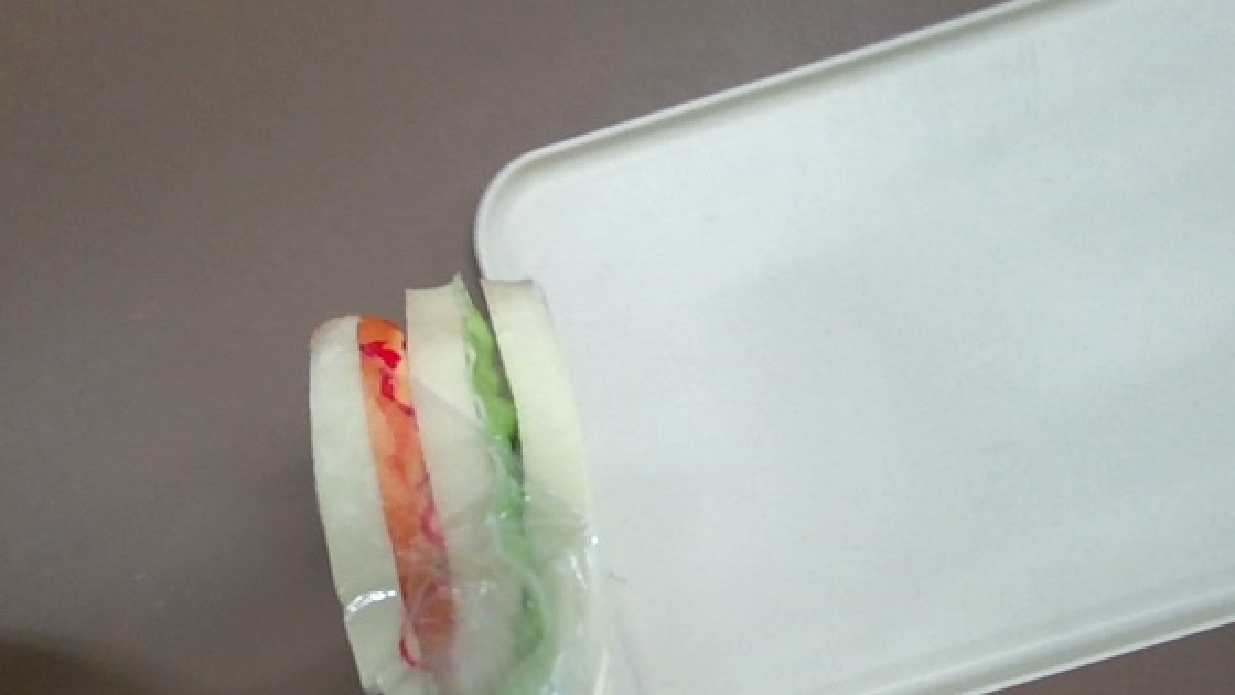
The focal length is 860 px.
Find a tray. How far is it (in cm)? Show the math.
Position in the image: (911, 356)
Edges: (856, 51), (1053, 673)
Size in pixels = √((1053 − 856)² + (673 − 51)²) = 652 px
Physical size ≈ 27.2 cm
Distance from the camera = focal length × physical size ÷ size in pixels = 860 × 27.2 ÷ 652 = 35.9 cm
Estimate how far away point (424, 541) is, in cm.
14.6
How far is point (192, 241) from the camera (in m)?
0.345
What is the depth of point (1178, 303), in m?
0.347
